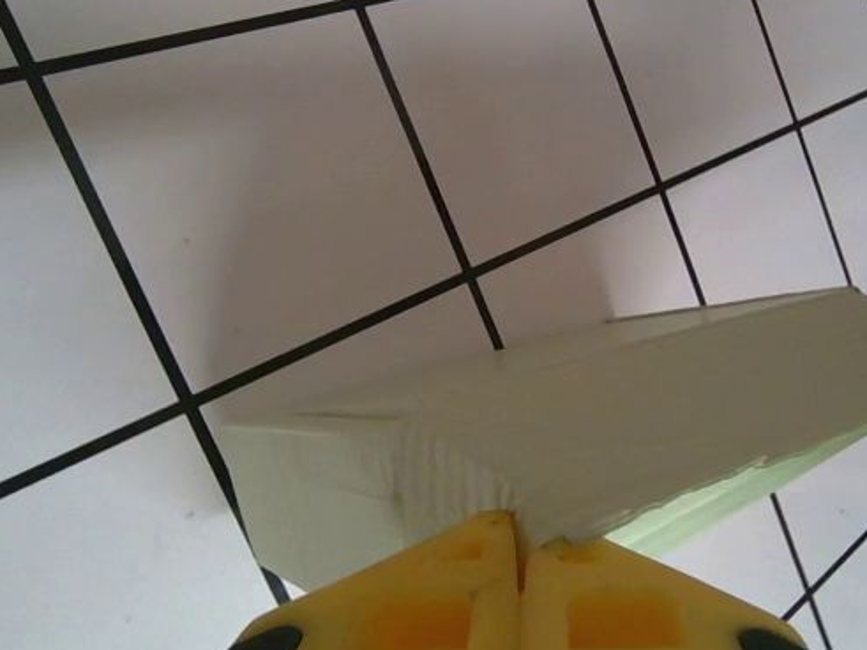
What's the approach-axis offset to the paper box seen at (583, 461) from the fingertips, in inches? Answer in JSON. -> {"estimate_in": 0.3}
